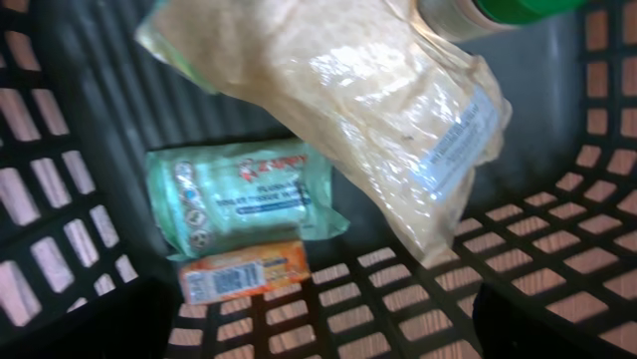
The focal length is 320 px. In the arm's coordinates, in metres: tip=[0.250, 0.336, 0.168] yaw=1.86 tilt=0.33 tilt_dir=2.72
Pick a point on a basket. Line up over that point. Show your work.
Basket: at (98, 105)
Going straight down, the gripper lands at: (277, 192)
Gap right in the image ~ -0.111 m
Gap up in the image ~ 0.056 m
Image right, in the arm's axes = (cos(yaw), sin(yaw)) = (cos(1.86), sin(1.86)) = (-0.285, 0.958)
Image up, in the arm's axes = (-sin(yaw), cos(yaw)) = (-0.958, -0.285)
Move = gap right * image right + gap up * image up = -0.111 * (-0.285, 0.958) + 0.056 * (-0.958, -0.285) = (-0.022, -0.122) m
Goal = tip + move = (0.250, 0.336) + (-0.022, -0.122) = (0.228, 0.214) m
Length of the move = sqrt((-0.022)**2 + (-0.122)**2) = 0.124 m
Lined up to begin with (within 0.02 m)? 0.124 >= 0.02, so no
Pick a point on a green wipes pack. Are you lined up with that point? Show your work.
Green wipes pack: at (242, 193)
Going straight down, the gripper lands at: (277, 192)
Gap right in the image ~ -0.023 m
Gap up in the image ~ 0.000 m
Image right, in the arm's axes = (cos(yaw), sin(yaw)) = (cos(1.86), sin(1.86)) = (-0.285, 0.958)
Image up, in the arm's axes = (-sin(yaw), cos(yaw)) = (-0.958, -0.285)
Move = gap right * image right + gap up * image up = -0.023 * (-0.285, 0.958) + 0.000 * (-0.958, -0.285) = (0.007, -0.022) m
Goal = tip + move = (0.250, 0.336) + (0.007, -0.022) = (0.257, 0.314) m
Length of the move = sqrt(0.007**2 + (-0.022)**2) = 0.023 m
Lined up (within 0.02 m)? 0.023 >= 0.02, so no
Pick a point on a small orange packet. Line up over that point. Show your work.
Small orange packet: at (246, 272)
Going straight down, the gripper lands at: (277, 192)
Gap right in the image ~ -0.023 m
Gap up in the image ~ -0.041 m
Image right, in the arm's axes = (cos(yaw), sin(yaw)) = (cos(1.86), sin(1.86)) = (-0.285, 0.958)
Image up, in the arm's axes = (-sin(yaw), cos(yaw)) = (-0.958, -0.285)
Move = gap right * image right + gap up * image up = -0.023 * (-0.285, 0.958) + (-0.041) * (-0.958, -0.285) = (0.046, -0.010) m
Goal = tip + move = (0.250, 0.336) + (0.046, -0.010) = (0.296, 0.326) m
Length of the move = sqrt(0.046**2 + (-0.010)**2) = 0.047 m
Lined up to begin with (within 0.02 m)? 0.047 >= 0.02, so no
